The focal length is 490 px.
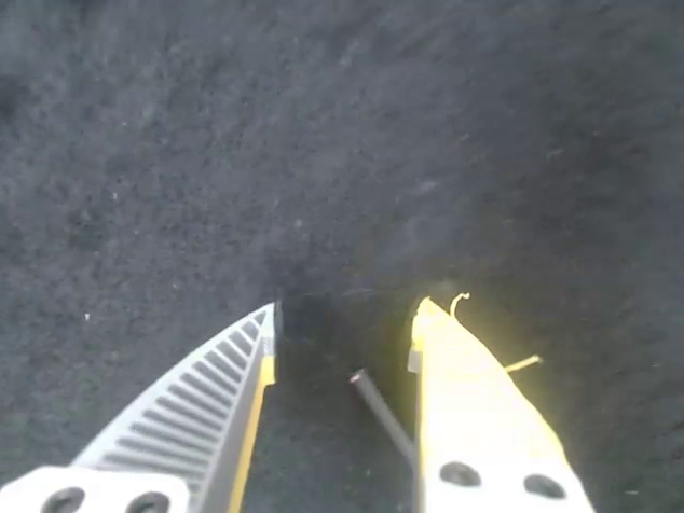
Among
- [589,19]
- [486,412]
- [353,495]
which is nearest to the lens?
[486,412]

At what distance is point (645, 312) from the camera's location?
135mm

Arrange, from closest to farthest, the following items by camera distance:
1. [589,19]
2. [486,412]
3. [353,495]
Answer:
[486,412] < [589,19] < [353,495]

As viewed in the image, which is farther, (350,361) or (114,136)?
(350,361)

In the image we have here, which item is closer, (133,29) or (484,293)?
(133,29)

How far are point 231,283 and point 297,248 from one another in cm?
1.8

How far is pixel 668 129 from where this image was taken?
12.0 cm

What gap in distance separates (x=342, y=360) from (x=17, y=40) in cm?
10.1

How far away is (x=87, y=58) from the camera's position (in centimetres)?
9.9

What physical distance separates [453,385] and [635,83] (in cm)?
8.3

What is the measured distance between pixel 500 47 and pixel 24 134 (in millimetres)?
104

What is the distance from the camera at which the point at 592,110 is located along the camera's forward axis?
116 millimetres

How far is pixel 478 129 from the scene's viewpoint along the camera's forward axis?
0.114 m

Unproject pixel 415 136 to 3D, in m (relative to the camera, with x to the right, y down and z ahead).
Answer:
(0.017, -0.028, 0.113)

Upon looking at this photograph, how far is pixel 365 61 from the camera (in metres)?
0.106

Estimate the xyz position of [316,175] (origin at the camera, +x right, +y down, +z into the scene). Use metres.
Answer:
(-0.006, -0.019, 0.113)

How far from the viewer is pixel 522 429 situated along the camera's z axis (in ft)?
0.275

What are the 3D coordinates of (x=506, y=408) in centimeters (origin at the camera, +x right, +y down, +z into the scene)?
(2.9, 2.7, 8.8)

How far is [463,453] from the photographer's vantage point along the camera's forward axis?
7.8 cm

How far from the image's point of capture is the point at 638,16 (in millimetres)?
111

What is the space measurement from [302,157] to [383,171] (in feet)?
0.063

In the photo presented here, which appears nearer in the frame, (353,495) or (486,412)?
(486,412)
